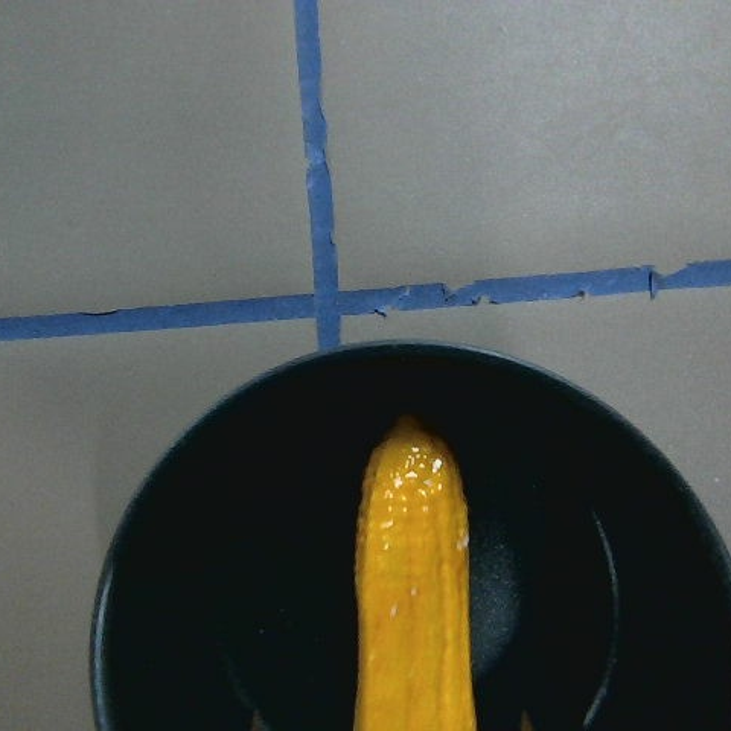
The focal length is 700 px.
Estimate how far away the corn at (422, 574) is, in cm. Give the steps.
Actual size ≈ 3.7 cm
Endpoints: (355, 574), (469, 574)
Size in the image = 469 − 355 = 114 px
Depth = focal length × actual size / size in the image = 700 × 3.7 / 114 = 22.7 cm
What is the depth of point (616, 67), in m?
0.281
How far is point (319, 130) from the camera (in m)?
0.294
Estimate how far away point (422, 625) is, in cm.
21.7
